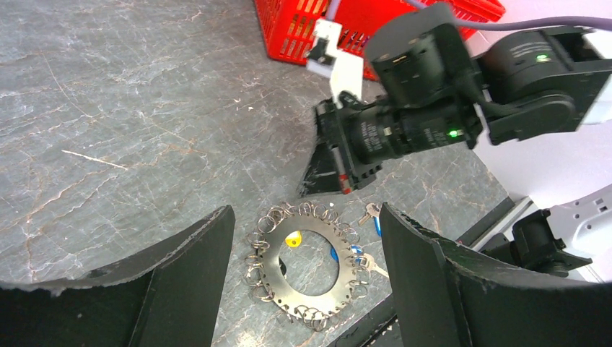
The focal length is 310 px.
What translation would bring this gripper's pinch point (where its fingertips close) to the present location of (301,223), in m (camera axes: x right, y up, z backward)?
(-0.012, -0.049, -0.282)

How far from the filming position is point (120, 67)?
44.3cm

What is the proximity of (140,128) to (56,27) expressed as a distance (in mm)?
202

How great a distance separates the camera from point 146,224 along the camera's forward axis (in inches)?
13.58

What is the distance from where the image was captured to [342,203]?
1.581 ft

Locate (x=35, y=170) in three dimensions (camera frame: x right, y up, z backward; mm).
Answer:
(-292, 3, -327)

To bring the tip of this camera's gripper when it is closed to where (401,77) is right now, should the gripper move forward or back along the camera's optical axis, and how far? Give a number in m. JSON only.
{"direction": "forward", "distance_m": 0.086}

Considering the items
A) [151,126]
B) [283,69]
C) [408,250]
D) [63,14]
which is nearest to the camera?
[408,250]

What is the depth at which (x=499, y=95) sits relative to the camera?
0.243 m

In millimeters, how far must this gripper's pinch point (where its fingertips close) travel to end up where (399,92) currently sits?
147

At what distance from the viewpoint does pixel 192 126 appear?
44.1 centimetres

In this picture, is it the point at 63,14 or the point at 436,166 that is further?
the point at 436,166

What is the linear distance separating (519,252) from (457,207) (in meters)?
0.151

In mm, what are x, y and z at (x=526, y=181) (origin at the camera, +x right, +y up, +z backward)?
(510, -16, -732)

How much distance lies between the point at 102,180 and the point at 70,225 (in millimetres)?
59

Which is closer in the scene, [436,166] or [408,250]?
[408,250]

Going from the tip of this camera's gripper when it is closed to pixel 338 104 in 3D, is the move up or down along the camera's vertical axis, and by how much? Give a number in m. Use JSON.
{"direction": "up", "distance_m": 0.092}

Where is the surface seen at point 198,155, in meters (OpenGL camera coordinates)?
(-0.152, 0.026, -0.421)

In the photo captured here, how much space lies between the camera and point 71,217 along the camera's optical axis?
318 mm

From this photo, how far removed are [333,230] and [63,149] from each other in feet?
1.137

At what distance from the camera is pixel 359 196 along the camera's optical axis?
1.655ft

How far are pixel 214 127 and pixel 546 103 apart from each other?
39.0 centimetres

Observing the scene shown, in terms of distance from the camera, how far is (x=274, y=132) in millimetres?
503

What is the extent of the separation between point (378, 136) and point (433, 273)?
0.224 metres

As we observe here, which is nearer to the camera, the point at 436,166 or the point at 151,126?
the point at 151,126

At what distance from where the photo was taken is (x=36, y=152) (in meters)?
0.337

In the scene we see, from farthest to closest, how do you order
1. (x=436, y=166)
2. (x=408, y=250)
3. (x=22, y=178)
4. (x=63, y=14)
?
(x=436, y=166) → (x=63, y=14) → (x=22, y=178) → (x=408, y=250)
